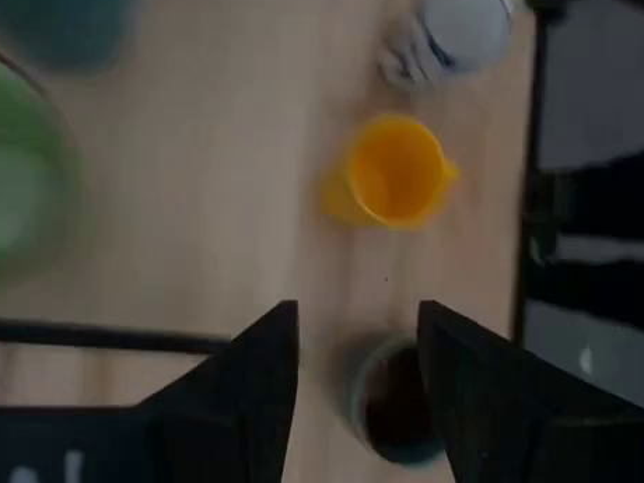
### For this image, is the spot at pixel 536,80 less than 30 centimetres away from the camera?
no

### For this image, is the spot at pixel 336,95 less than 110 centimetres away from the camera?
yes

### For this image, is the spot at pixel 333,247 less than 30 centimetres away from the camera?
no

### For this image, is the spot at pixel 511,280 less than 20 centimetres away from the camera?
no

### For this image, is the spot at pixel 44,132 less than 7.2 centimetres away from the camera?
no

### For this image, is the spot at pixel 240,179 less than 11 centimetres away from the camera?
no

